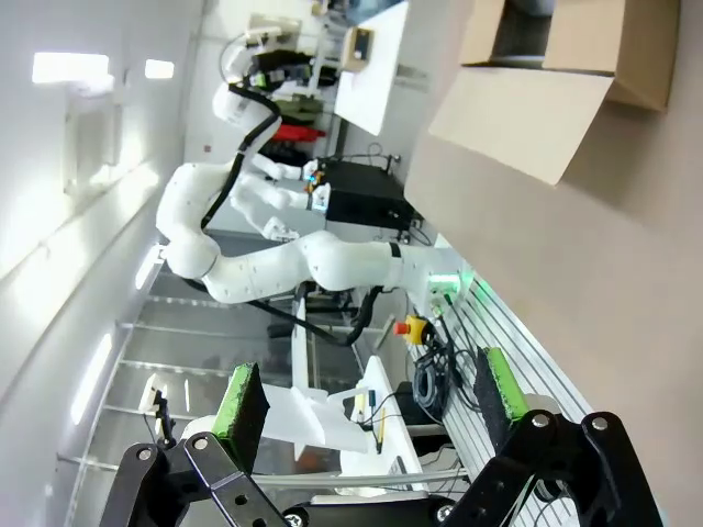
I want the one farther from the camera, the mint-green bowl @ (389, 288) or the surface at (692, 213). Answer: No mint-green bowl in view
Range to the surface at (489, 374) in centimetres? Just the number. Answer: 12
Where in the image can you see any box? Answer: (559, 66)
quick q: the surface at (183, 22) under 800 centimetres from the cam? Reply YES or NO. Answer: YES
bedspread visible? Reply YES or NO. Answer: NO
